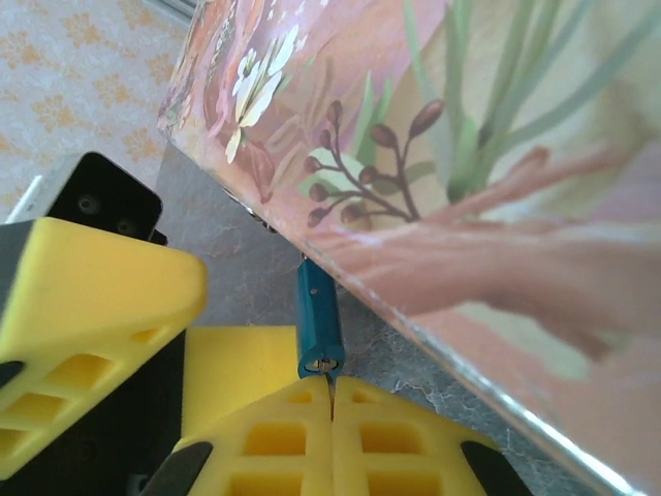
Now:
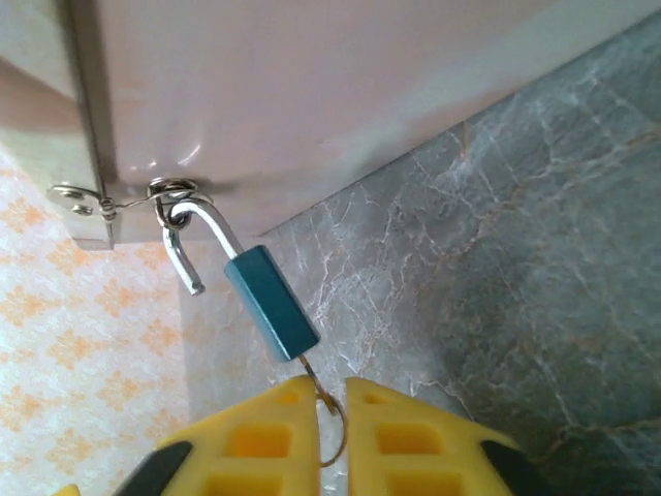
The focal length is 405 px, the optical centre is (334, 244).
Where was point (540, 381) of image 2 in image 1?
[500, 417]
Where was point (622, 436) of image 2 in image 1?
[536, 464]
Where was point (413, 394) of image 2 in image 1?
[397, 388]
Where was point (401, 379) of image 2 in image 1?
[390, 375]
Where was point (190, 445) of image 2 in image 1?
on the gripper
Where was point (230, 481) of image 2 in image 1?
on the gripper
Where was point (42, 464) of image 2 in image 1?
out of view
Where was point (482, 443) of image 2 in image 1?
on the gripper
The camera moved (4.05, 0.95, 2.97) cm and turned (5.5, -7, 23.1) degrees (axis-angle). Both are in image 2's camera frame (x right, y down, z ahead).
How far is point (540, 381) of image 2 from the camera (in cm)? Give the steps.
Match in image 1: (500, 417)
Lens distortion: small
With the camera's turn undone = (500, 417) rotated by (-5.5, 7, -23.1) degrees = (639, 378)
Shift in x = 639 − 540 = 99 px
Pixels from centre = 639 − 334 = 305 px
Depth = (focal length × move right − pixels from centre × move ahead) ÷ shift = (405 × 4.05 − 305 × 2.97) ÷ 99 = (1640.25 − 905.85) ÷ 99 = 734.4 ÷ 99 = 7.4 cm
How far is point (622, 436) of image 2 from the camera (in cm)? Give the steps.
Match in image 1: (536, 464)
Lens distortion: small
With the camera's turn undone = (536, 464) rotated by (-5.5, 7, -23.1) degrees = (705, 414)
Shift in x = 705 − 622 = 83 px
Pixels from centre = 705 − 334 = 371 px
Depth = (focal length × move right − pixels from centre × move ahead) ÷ shift = (405 × 4.05 − 371 × 2.97) ÷ 83 = (1640.25 − 1101.87) ÷ 83 = 538.38 ÷ 83 = 6.5 cm
